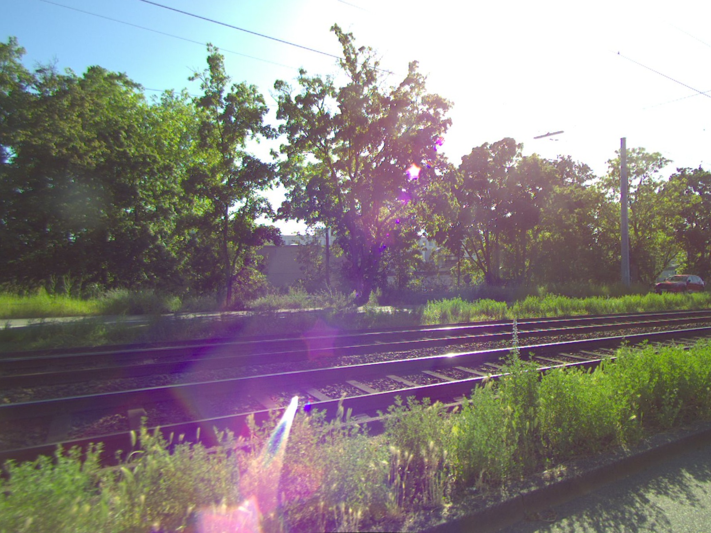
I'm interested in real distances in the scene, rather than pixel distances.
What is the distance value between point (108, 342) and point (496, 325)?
9326 millimetres

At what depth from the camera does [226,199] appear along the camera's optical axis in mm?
16466

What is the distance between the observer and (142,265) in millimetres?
22281

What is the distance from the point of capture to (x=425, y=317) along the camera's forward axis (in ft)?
40.3

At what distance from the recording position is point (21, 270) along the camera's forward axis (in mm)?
19870

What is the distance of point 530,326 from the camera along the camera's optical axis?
10635 mm

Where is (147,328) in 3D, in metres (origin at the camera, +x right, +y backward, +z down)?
(-4.21, -8.99, 1.20)

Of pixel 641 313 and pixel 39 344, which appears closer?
pixel 39 344

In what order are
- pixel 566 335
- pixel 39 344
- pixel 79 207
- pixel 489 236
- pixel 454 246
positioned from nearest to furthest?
pixel 39 344, pixel 566 335, pixel 79 207, pixel 454 246, pixel 489 236

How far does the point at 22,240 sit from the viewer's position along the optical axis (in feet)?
64.0

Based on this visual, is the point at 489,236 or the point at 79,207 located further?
the point at 489,236

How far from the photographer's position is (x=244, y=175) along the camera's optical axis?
15.6 m

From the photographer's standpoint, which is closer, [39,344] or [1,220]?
[39,344]

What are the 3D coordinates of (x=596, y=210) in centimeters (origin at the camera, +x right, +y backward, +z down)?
(2231, -3991, -495)

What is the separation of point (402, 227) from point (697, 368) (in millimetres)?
16423

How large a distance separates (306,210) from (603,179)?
3357cm

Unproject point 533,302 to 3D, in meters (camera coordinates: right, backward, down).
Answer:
(6.15, -14.91, 1.18)

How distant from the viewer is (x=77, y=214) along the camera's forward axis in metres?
21.1

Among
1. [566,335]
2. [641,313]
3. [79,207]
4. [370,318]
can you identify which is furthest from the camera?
[79,207]

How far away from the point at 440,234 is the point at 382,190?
1635 cm

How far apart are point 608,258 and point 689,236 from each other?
9.05 metres

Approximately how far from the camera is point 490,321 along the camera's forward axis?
39.6 feet

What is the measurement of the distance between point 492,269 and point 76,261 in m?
28.3
